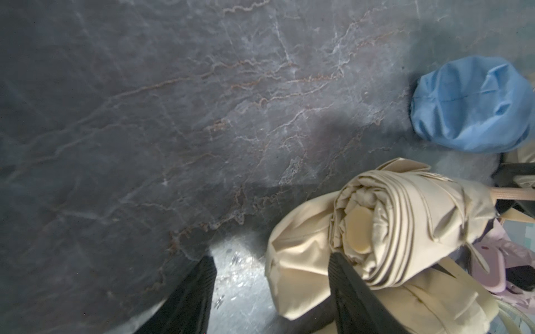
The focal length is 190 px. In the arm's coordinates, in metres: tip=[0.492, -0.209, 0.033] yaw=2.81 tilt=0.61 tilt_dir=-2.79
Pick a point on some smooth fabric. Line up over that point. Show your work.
Smooth fabric: at (472, 106)
Where the gripper would land: (257, 252)
Error right in the image ≈ 0.144 m
Error up in the image ≈ 0.082 m
Image right, in the arm's axes = (cos(yaw), sin(yaw)) = (cos(2.81), sin(2.81)) = (-0.946, 0.326)
Image up, in the arm's axes = (-sin(yaw), cos(yaw)) = (-0.326, -0.946)
Move = error right × image right + error up × image up = 0.144 × (-0.946, 0.326) + 0.082 × (-0.326, -0.946) = (-0.163, -0.031) m
Target = tip + move = (0.492, -0.209) + (-0.163, -0.031) = (0.329, -0.240) m
Length of the move = √((-0.163)² + (-0.031)²) = 0.166 m
Already lined up (within 0.02 m)? 0.166 ≥ 0.02, so no
